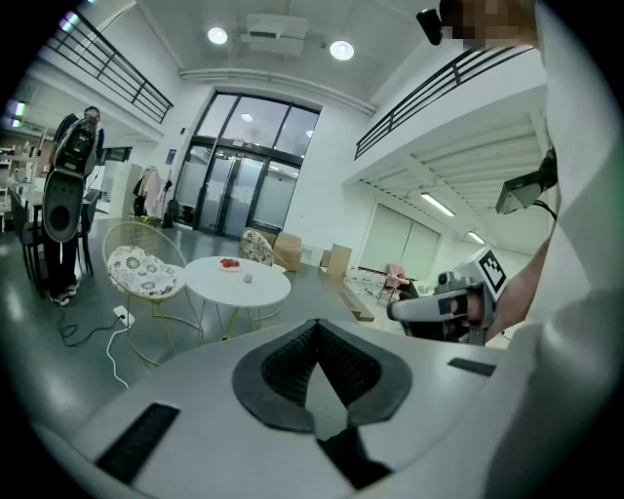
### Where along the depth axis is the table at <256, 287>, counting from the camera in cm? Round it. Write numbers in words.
Fifty-nine centimetres

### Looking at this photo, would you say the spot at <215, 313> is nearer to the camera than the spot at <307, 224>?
Yes

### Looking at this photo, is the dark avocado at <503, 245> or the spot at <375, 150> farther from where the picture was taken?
Not in this picture

